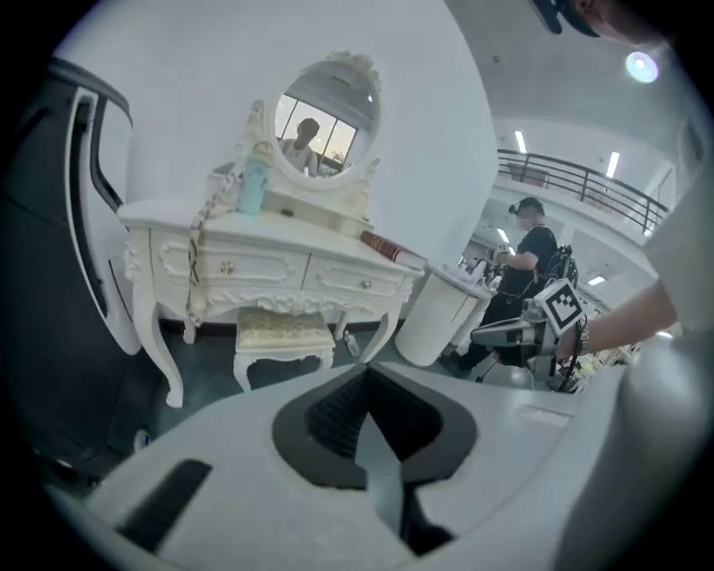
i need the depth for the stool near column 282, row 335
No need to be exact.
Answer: 0.55 metres
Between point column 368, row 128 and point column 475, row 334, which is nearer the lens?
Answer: point column 475, row 334
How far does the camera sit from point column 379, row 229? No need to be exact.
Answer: 0.90 metres
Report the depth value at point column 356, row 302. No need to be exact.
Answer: 0.57 metres
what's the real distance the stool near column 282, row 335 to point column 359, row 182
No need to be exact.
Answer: 0.72 metres
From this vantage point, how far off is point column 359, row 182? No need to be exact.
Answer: 0.71 metres
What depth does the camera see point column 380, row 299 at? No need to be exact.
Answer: 0.61 metres
